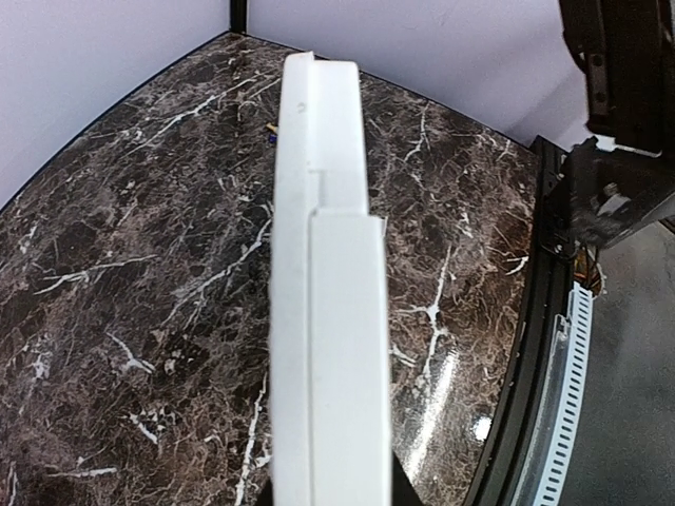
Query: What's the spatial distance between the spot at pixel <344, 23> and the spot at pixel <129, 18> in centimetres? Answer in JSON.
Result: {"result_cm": 43.0}
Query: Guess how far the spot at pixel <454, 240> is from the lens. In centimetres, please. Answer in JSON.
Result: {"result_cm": 45.8}
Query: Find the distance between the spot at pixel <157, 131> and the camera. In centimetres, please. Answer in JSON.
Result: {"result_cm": 49.5}
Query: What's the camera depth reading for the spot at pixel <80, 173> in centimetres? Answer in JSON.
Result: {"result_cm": 43.6}
